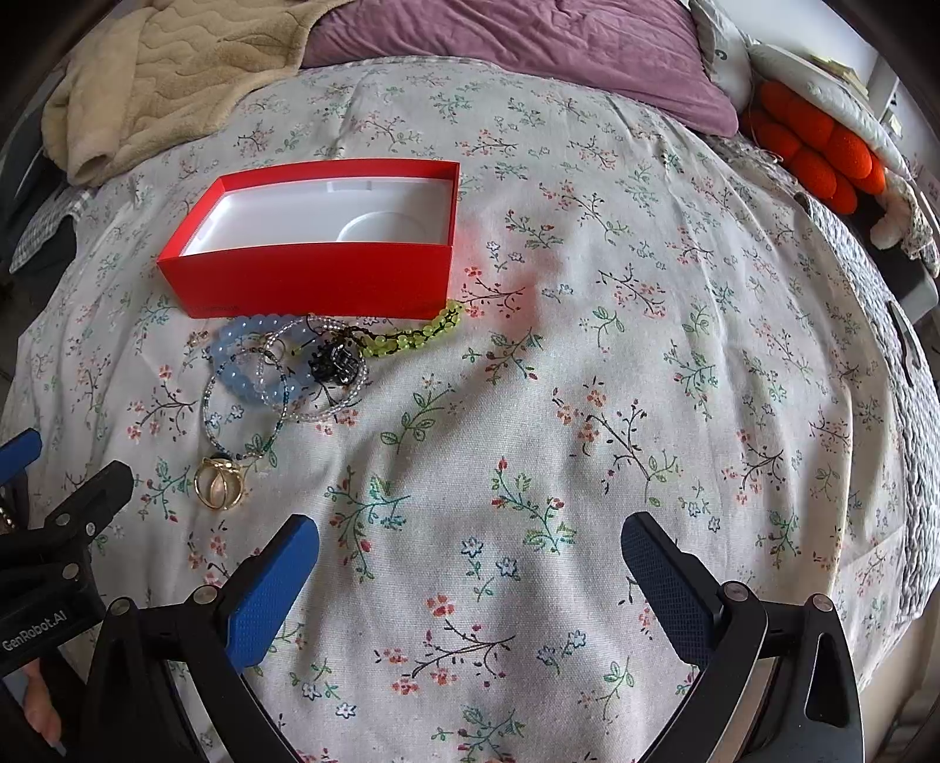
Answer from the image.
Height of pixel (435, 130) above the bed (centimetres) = 1.9
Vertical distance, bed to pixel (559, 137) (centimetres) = 1.9
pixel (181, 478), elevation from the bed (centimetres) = 0.0
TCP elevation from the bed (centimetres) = 3.4
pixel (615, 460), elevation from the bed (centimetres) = 0.0
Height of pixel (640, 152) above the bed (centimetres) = 2.6
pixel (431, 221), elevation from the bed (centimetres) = 3.5
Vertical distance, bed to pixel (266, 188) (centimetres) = 4.5
